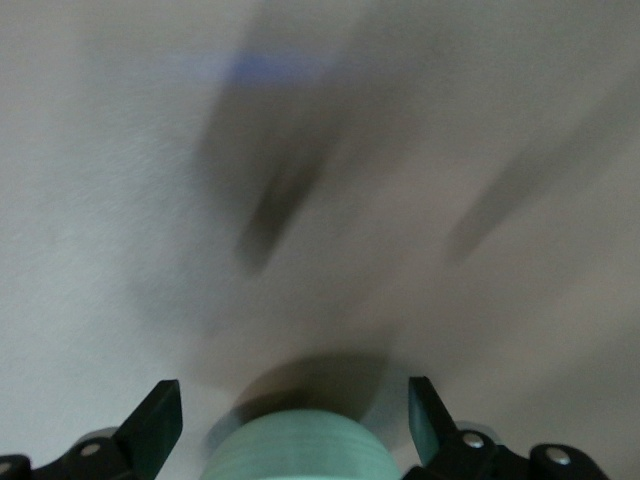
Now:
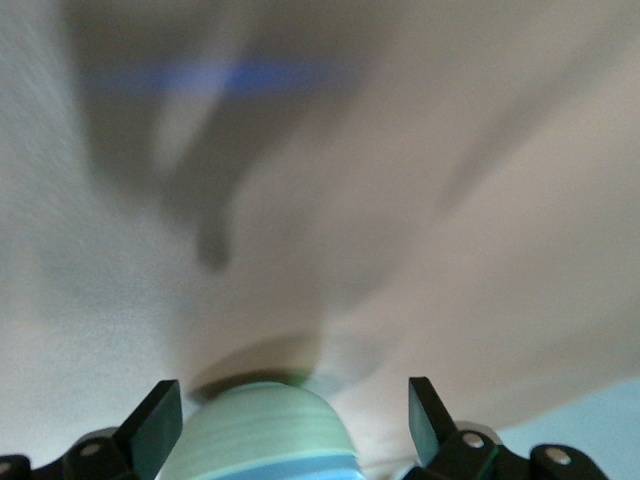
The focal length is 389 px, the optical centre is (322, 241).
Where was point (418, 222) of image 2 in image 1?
[504, 223]
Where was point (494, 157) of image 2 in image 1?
[585, 158]
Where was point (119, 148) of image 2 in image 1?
[263, 93]
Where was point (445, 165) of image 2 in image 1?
[537, 159]
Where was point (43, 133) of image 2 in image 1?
[212, 70]
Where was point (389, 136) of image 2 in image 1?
[489, 118]
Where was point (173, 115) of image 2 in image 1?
[314, 68]
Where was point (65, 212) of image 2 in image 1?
[201, 151]
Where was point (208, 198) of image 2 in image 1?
[320, 158]
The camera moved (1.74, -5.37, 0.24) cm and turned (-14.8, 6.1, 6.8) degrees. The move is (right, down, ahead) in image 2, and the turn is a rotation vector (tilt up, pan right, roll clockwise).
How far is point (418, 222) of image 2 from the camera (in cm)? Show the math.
Same point in image 1: (504, 223)
Lens distortion: small
Corrected for the turn = (504, 223) rotated by (14.8, -6.1, -6.8) degrees = (454, 102)
Disparity in y = 102 − 222 = -120 px
Pixels from centre = 102 − 241 = -139 px
Depth = (focal length × move down − pixels from centre × move ahead) ÷ disparity = (389 × (-5.37) − (-139) × 0.24) ÷ (-120) = (-2088.93 − (-33.36)) ÷ (-120) = -2055.57 ÷ (-120) = 17.1 cm
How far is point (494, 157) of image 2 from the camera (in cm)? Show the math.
Same point in image 1: (585, 158)
Lens distortion: small
Corrected for the turn = (585, 158) rotated by (14.8, -6.1, -6.8) degrees = (534, 23)
Disparity in y = 23 − 157 = -134 px
Pixels from centre = 23 − 241 = -218 px
Depth = (focal length × move down − pixels from centre × move ahead) ÷ disparity = (389 × (-5.37) − (-218) × 0.24) ÷ (-134) = (-2088.93 − (-52.32)) ÷ (-134) = -2036.61 ÷ (-134) = 15.2 cm
